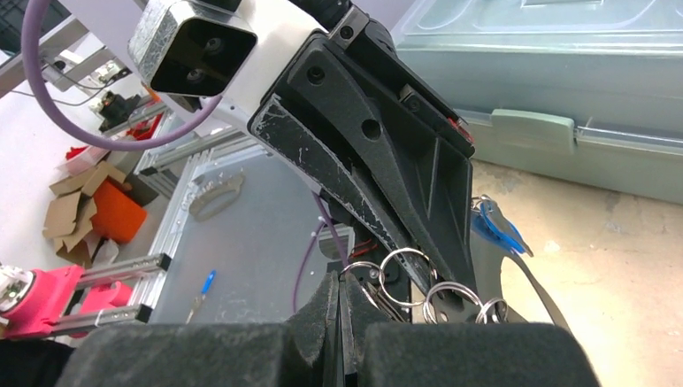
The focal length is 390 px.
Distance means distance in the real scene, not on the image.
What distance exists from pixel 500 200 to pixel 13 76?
1201mm

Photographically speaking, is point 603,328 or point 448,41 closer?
point 603,328

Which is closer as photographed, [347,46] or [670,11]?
[347,46]

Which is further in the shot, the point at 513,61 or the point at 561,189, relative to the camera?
the point at 561,189

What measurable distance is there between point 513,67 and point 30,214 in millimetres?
2810

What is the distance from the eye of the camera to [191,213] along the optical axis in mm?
859

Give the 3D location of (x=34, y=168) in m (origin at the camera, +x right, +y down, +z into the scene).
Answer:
(-1.937, -0.157, 2.419)

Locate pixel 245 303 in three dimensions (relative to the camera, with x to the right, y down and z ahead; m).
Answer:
(-0.158, 0.181, 0.635)

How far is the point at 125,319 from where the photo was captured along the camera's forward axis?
28.16 inches

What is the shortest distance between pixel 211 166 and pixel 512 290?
2.419 feet

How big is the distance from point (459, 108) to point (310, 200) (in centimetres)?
31.1

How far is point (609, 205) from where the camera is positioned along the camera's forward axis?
0.46 meters

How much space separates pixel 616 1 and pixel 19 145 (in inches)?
120.23

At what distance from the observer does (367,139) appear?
0.534 feet

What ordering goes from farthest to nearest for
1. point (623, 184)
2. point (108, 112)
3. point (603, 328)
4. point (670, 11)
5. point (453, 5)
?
point (108, 112) > point (453, 5) > point (623, 184) > point (603, 328) > point (670, 11)

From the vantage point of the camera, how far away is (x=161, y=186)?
1295 millimetres

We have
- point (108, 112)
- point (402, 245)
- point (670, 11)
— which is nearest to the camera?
point (402, 245)

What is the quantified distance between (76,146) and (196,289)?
2.46 m

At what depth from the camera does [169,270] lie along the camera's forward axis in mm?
780

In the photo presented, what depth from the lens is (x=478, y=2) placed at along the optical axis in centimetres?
45.8

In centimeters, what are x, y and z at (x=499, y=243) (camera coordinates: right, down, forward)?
(9.0, 2.8, 21.7)

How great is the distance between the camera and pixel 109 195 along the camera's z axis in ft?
7.91

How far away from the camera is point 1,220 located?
7.123 ft
